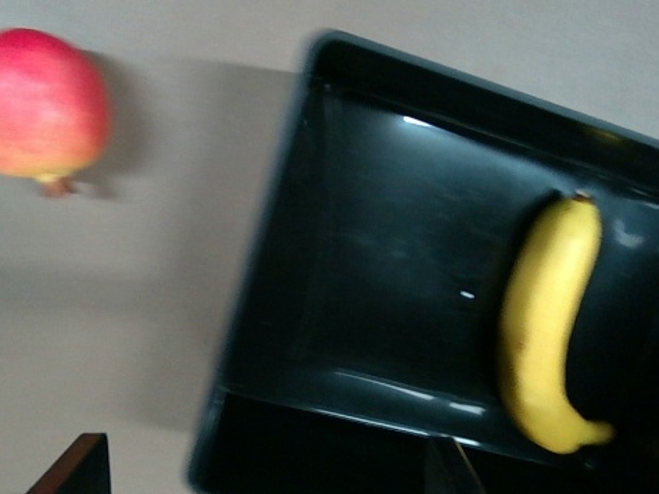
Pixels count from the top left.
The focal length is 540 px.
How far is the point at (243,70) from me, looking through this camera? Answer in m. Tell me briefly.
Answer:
Close to 0.330 meters.
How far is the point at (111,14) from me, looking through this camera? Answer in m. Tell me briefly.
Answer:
Close to 0.313 meters.
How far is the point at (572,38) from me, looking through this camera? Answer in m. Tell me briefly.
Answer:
Close to 0.351 meters.
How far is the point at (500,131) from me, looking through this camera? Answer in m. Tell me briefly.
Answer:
Close to 0.348 meters.
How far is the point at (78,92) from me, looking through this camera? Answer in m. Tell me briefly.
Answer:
Close to 0.266 meters.
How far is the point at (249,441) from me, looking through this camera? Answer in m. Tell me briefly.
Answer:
Close to 0.337 meters.
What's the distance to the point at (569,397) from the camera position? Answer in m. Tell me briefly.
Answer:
0.411 meters.
